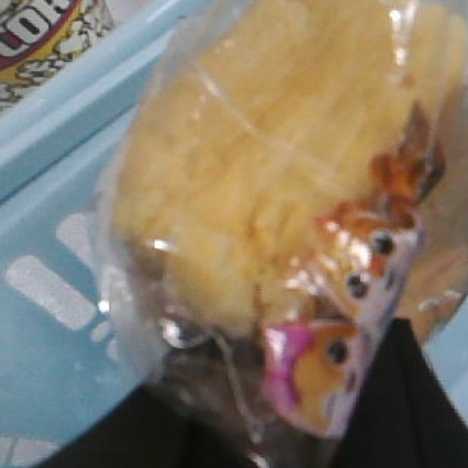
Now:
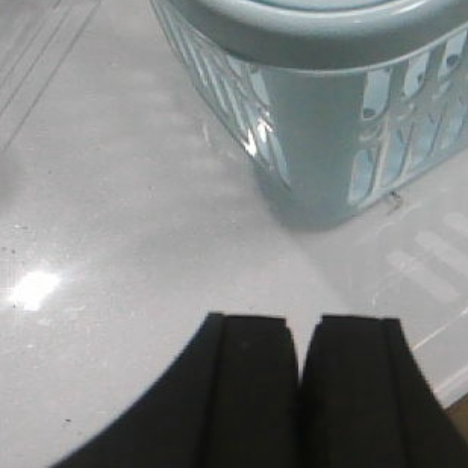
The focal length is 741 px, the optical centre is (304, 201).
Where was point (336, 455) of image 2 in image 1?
on the gripper
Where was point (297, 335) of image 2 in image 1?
out of view
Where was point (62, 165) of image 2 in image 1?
out of view
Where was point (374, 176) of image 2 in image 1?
out of view
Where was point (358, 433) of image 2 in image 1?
on the gripper
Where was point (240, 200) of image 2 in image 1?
out of view
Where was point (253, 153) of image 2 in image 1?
out of view
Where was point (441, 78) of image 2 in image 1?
out of view
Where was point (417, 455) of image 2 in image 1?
on the gripper
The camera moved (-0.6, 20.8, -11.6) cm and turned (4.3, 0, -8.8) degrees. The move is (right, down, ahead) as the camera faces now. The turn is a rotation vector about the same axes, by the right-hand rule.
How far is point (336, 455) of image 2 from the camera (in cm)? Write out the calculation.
Match in image 1: it moves with the camera, so can't triangulate
Estimated depth ≈ 8.1 cm
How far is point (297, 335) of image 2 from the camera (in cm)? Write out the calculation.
Match in image 1: out of view, so can't triangulate
Estimated depth ≈ 36.5 cm
